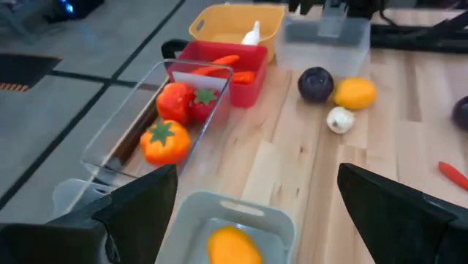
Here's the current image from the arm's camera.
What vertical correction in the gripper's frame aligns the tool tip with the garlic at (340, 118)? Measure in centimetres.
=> down: 5.5
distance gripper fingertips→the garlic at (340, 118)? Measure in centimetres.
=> 33.3
